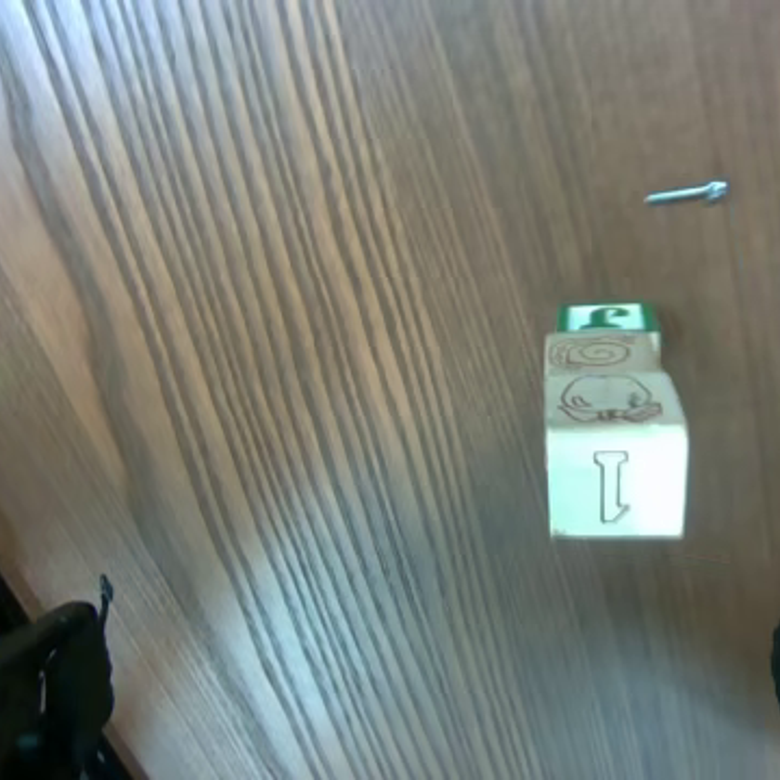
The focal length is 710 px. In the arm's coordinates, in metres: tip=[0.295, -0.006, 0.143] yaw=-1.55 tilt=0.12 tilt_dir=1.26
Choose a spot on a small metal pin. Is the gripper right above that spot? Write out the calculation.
Small metal pin: at (709, 193)
Where the gripper would land: (504, 307)
Offset right in the image: about 0.061 m
Offset up in the image: about 0.039 m
Image right, in the arm's axes = (cos(yaw), sin(yaw)) = (cos(-1.55), sin(-1.55)) = (0.021, -1.000)
Image up, in the arm's axes = (-sin(yaw), cos(yaw)) = (1.000, 0.021)
Move = offset right * image right + offset up * image up = 0.061 * (0.021, -1.000) + 0.039 * (1.000, 0.021) = (0.040, -0.060) m
Goal = tip + move = (0.295, -0.006) + (0.040, -0.060) = (0.335, -0.066) m
Distance to move = sqrt(0.040^2 + (-0.060)^2) = 0.072 m
Lined up (within 0.02 m)? 0.072 >= 0.02, so no
